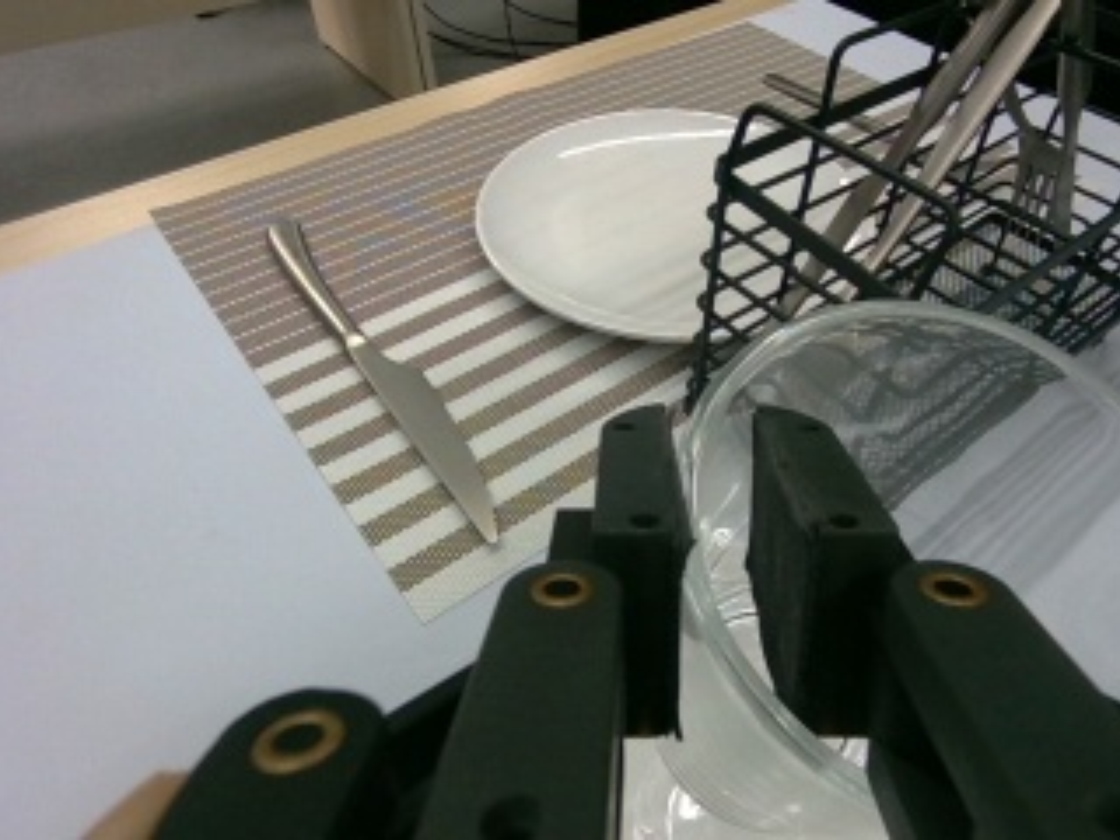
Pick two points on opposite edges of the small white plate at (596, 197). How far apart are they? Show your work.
Actual size ≈ 12.1 cm
Opposite edges: (479, 189), (710, 233)
Size in the image = √((710 − 479)² + (233 − 189)²) = 235 px
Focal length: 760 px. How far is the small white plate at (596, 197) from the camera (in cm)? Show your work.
Depth = focal length × actual size ÷ size in the image = 760 × 12.1 ÷ 235 = 39.1 cm
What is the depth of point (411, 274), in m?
0.371
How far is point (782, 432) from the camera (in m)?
0.105
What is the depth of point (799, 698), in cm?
8.1
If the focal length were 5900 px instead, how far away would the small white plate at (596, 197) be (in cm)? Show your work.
Depth = focal length × actual size ÷ size in the image = 5900 × 12.1 ÷ 235 = 303.8 cm
